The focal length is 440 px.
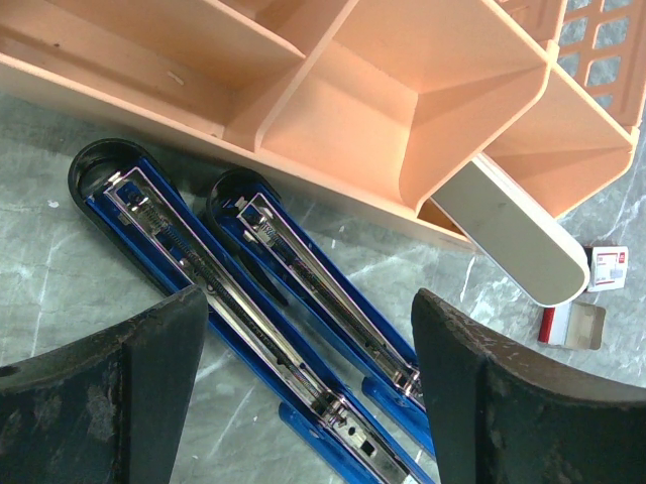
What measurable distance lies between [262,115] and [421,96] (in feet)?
0.299

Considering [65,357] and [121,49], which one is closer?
[65,357]

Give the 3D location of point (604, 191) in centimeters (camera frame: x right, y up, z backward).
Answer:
(24.8, 4.5, -38.1)

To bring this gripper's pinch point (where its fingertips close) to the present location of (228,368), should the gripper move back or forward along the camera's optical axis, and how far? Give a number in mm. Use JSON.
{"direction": "forward", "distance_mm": 42}

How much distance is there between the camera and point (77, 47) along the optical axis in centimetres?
13.8

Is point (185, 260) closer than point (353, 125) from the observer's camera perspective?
Yes

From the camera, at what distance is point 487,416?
0.264ft

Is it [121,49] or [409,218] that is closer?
[121,49]

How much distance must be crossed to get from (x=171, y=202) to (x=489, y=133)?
121 millimetres

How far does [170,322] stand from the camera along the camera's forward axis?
0.113 meters

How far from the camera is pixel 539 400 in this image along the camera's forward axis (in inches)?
2.42

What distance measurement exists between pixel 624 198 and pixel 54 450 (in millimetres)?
476

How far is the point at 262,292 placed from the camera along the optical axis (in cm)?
17.8

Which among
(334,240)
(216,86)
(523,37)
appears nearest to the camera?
(523,37)

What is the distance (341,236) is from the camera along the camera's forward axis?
219 mm

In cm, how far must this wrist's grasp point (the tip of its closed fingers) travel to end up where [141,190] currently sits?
6.7

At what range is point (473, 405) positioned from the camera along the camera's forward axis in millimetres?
87

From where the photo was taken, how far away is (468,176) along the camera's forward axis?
7.82 inches

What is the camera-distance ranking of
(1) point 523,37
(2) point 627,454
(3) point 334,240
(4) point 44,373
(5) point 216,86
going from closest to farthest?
(2) point 627,454, (4) point 44,373, (1) point 523,37, (5) point 216,86, (3) point 334,240

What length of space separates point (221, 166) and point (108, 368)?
110 millimetres

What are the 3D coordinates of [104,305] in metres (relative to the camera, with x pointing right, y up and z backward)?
(-0.081, -0.023, -0.160)

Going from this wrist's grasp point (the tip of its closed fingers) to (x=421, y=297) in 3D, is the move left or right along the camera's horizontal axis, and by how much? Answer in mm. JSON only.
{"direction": "right", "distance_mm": 36}

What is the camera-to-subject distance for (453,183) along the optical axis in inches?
7.95

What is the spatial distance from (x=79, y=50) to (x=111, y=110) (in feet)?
0.101

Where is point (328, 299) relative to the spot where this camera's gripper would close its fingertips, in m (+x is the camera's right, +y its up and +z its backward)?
(0.008, -0.007, -0.044)

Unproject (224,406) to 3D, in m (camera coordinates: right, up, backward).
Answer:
(-0.043, -0.073, -0.192)

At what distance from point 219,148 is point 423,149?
9.5 centimetres
